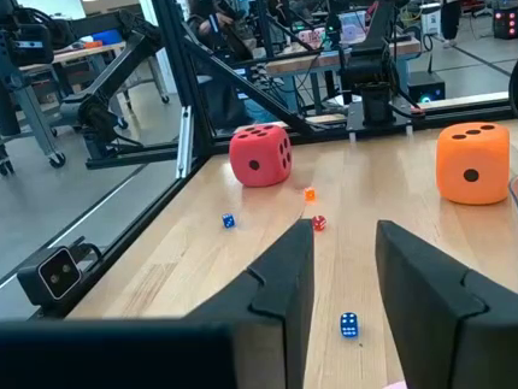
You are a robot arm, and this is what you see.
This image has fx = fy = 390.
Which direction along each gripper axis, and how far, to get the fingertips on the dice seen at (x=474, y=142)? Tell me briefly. Go 0.174m to the right, 0.072m down and 0.335m forward.
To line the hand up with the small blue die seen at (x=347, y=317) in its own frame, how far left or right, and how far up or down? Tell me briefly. Move the gripper 0.018m to the right and 0.173m down.
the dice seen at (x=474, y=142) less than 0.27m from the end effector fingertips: no
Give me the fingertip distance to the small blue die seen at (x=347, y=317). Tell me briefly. I'd put it at 0.240m.
